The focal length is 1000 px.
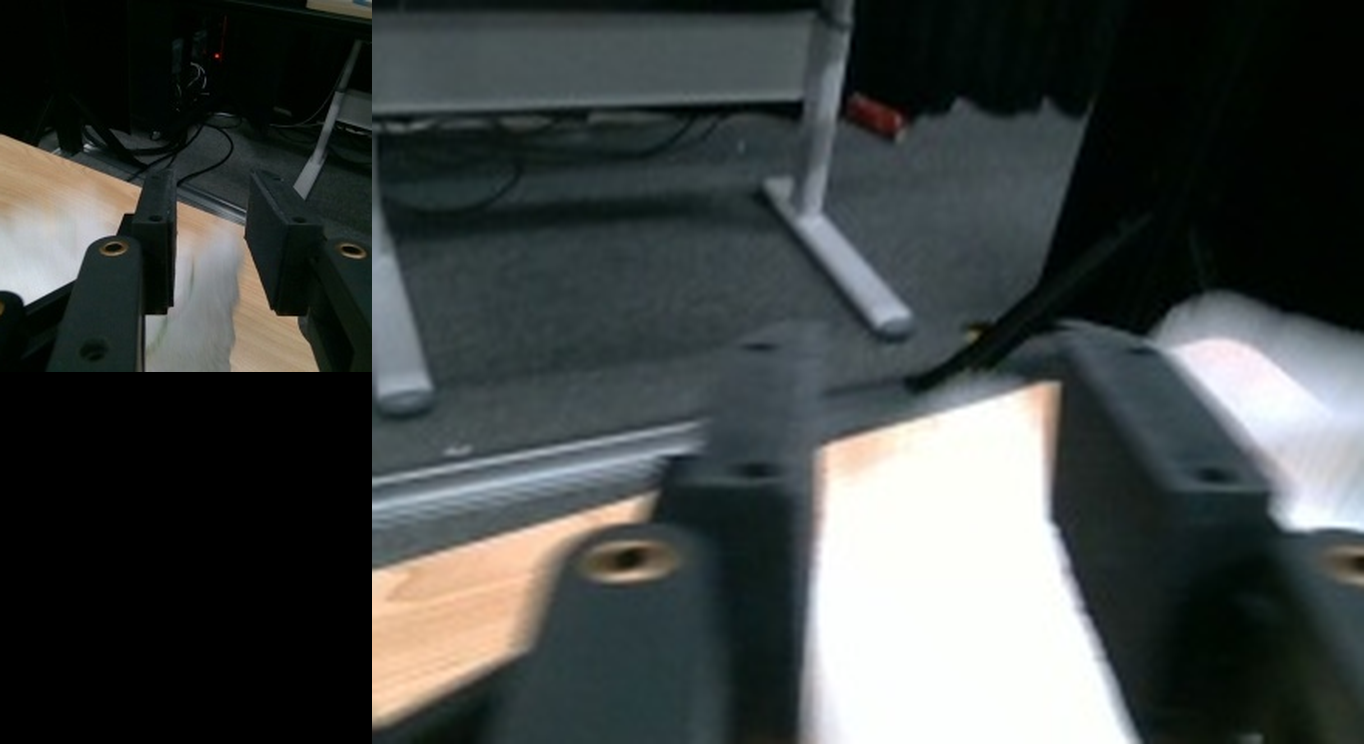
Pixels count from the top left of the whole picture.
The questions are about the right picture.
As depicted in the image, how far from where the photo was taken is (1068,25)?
241.9cm

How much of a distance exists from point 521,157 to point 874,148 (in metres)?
0.757

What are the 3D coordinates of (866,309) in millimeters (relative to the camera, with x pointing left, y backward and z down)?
(5, -1631, -102)

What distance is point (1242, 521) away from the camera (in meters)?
0.078

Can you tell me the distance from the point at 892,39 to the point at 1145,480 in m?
2.228

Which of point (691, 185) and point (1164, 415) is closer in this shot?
point (1164, 415)

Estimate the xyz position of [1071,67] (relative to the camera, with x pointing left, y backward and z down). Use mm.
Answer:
(-514, -2510, -771)

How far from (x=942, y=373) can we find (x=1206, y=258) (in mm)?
426

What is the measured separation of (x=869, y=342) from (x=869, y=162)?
66.3cm

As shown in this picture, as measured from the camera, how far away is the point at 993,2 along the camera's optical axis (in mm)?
2265

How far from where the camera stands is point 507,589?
1.180 ft

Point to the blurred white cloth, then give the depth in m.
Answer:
(970, 718), 0.356 m

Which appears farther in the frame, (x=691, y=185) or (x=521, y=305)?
(x=691, y=185)

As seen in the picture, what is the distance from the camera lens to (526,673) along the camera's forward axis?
0.059 m

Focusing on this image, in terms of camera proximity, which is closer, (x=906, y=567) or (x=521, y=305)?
(x=906, y=567)

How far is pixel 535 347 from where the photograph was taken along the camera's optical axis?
1444mm

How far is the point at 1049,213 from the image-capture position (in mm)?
2117

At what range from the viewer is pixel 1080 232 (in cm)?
153.8
